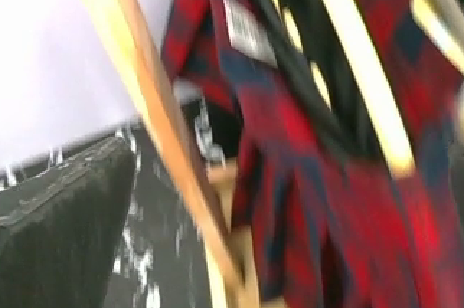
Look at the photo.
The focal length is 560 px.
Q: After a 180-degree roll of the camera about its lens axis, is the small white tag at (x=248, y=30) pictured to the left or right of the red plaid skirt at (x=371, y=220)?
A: Right.
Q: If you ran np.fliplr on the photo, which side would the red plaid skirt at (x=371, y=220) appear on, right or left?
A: Left.
